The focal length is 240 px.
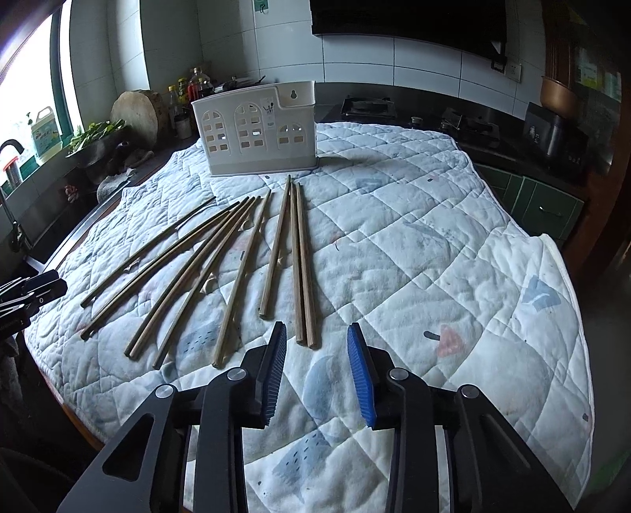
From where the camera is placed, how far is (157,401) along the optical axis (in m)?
0.06

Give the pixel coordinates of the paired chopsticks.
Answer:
[301, 268]

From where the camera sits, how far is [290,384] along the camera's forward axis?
0.475 feet

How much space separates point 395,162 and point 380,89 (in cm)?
82.8

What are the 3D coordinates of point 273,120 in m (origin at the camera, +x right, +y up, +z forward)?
(-0.060, 0.217, 0.304)

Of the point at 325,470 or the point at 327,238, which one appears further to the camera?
the point at 327,238

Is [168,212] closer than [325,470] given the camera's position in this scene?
No

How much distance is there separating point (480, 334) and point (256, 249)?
0.22m

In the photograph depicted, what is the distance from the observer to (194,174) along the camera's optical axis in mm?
412

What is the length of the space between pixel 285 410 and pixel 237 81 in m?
1.16

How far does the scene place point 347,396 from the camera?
0.450 feet

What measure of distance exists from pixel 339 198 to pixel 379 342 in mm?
197

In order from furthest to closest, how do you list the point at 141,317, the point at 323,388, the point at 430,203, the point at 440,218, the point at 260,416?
the point at 430,203 → the point at 440,218 → the point at 141,317 → the point at 323,388 → the point at 260,416

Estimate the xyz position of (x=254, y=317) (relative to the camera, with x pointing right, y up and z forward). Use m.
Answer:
(-0.047, -0.038, 0.184)

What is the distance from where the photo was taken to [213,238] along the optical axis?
248 mm

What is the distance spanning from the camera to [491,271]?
19.5 centimetres

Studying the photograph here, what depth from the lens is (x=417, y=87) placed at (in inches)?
32.55

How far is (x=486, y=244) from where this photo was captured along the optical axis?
0.23 m
